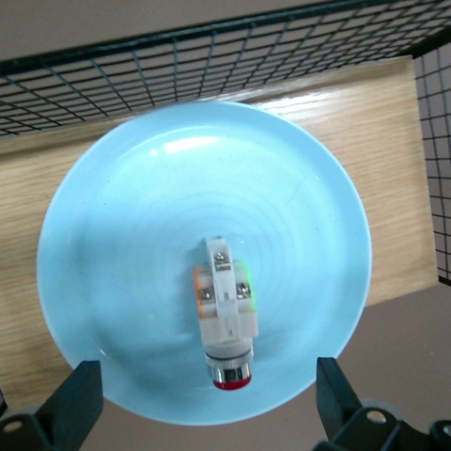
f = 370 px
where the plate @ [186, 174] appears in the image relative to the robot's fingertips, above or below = Above.
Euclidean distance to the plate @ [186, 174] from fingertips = 4.1 inches.
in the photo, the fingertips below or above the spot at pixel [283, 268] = Below.
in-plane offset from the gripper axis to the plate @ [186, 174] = Left 0.7 inches, then up 3.5 inches.
